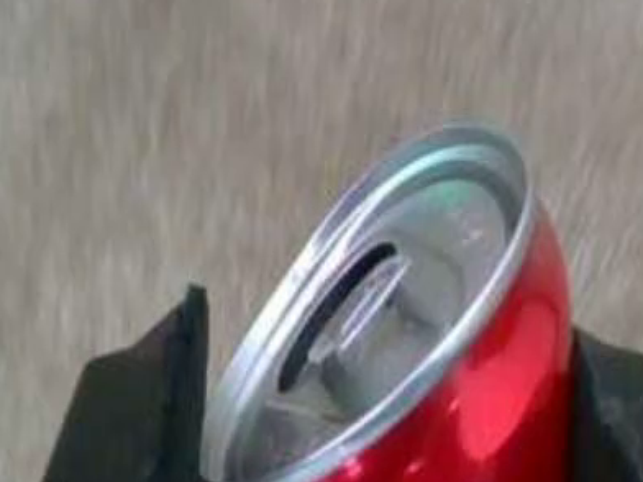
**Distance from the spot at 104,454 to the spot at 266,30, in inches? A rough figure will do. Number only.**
8

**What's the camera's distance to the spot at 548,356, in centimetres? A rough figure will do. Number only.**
11

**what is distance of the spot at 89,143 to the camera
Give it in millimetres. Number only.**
278

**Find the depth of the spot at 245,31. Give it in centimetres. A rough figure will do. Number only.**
27

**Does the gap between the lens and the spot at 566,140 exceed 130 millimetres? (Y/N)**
Y

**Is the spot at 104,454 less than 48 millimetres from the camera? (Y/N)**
N

